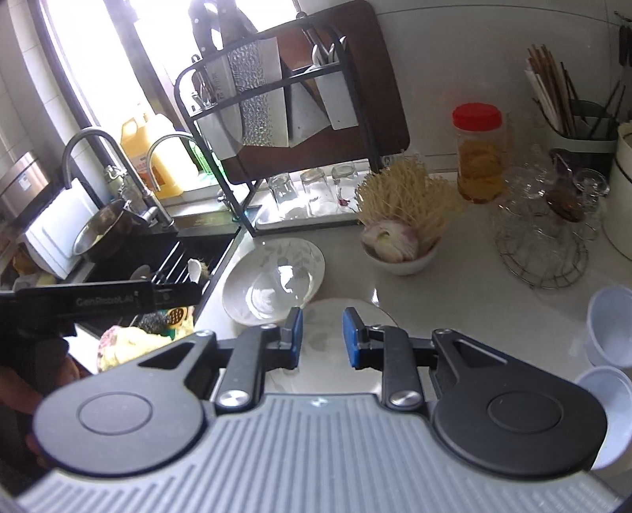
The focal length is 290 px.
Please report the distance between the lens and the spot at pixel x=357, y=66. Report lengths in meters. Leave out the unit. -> 0.417
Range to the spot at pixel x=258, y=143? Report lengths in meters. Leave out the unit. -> 0.476
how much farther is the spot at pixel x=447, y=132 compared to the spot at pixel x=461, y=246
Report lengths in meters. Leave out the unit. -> 0.077
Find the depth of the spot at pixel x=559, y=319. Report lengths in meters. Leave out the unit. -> 0.286
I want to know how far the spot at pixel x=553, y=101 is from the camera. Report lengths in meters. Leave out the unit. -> 0.311
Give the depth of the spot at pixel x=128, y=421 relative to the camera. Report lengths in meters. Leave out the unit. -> 0.041
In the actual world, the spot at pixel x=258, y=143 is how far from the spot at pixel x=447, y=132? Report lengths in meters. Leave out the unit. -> 0.362
